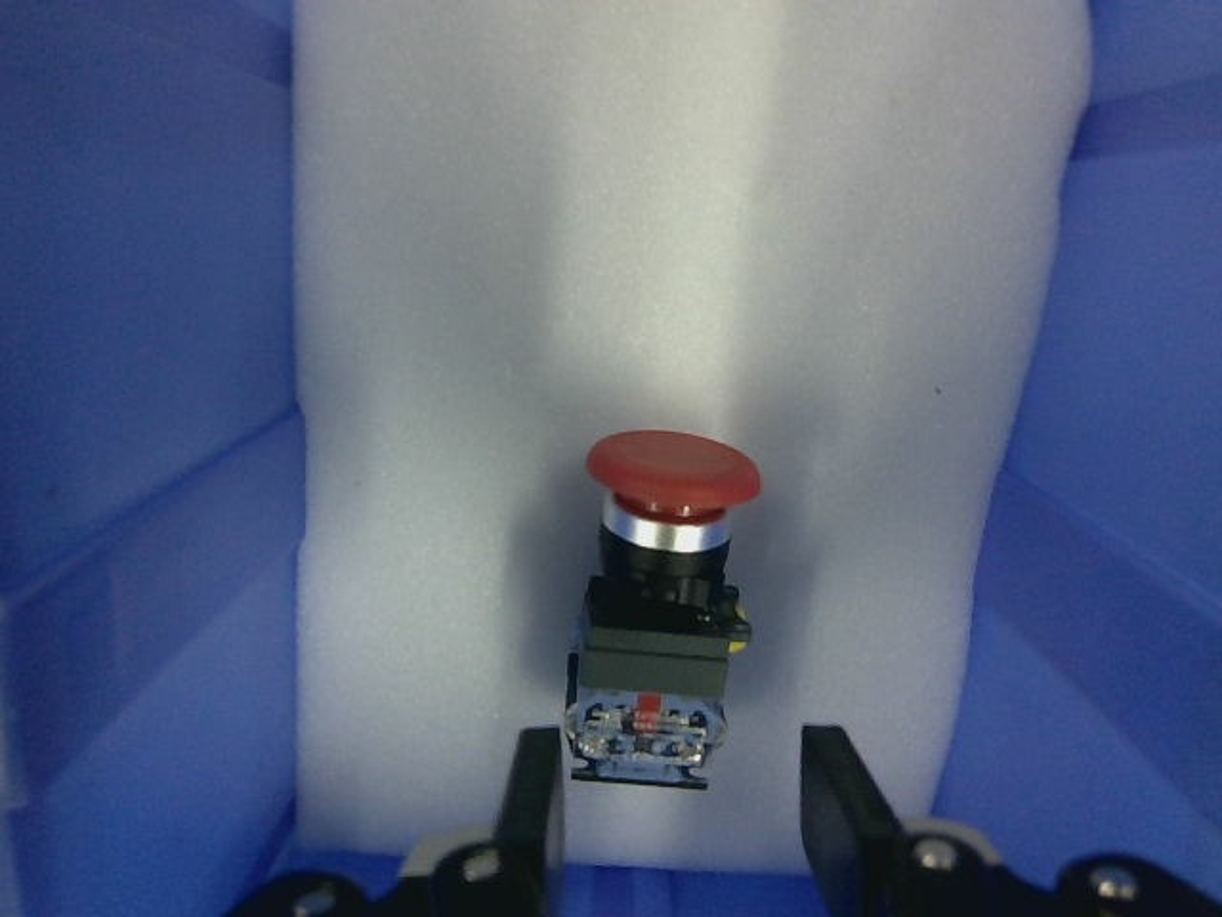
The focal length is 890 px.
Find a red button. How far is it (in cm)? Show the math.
Pixel: (673, 476)
Edge pixels: (586, 465), (761, 484)
Size in pixels = √((761 - 586)² + (484 - 465)²) = 176 px
Actual size ≈ 3.9 cm
Distance = focal length · actual size / size in pixels = 890 · 3.9 / 176 = 19.7 cm
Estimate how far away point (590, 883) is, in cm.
24.3
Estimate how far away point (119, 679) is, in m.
0.142
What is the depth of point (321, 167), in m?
0.200
